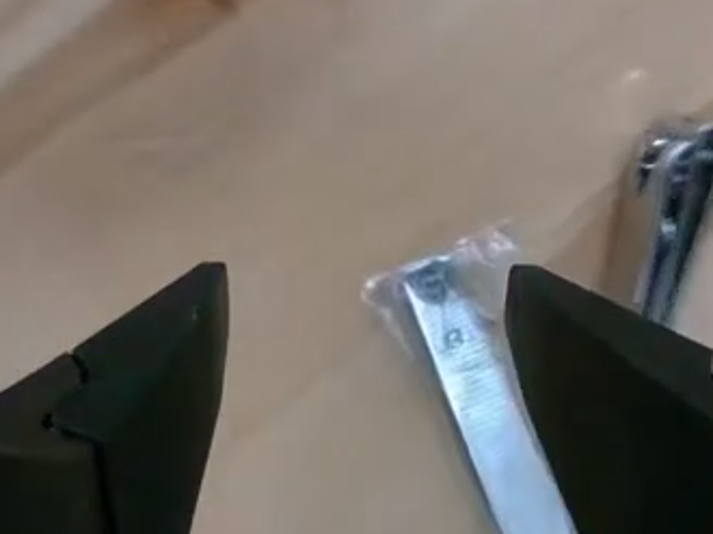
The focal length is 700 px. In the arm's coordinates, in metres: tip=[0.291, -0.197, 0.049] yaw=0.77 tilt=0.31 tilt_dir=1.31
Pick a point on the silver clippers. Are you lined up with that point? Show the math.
Silver clippers: at (482, 411)
Going straight down, the gripper lands at: (300, 236)
Gap right in the picture: about 0.038 m
Gap up in the picture: about -0.040 m
Picture right, in the arm's axes = (cos(yaw), sin(yaw)) = (cos(0.77), sin(0.77)) = (0.718, 0.696)
Picture up, in the arm's axes = (-sin(yaw), cos(yaw)) = (-0.696, 0.718)
Move = gap right * picture right + gap up * picture up = 0.038 * (0.718, 0.696) + (-0.040) * (-0.696, 0.718) = (0.055, -0.002) m
New position = tip + move = (0.291, -0.197) + (0.055, -0.002) = (0.346, -0.199) m
Distance to move = sqrt(0.055^2 + (-0.002)^2) = 0.055 m
Lined up (within 0.02 m)? 0.055 >= 0.02, so no
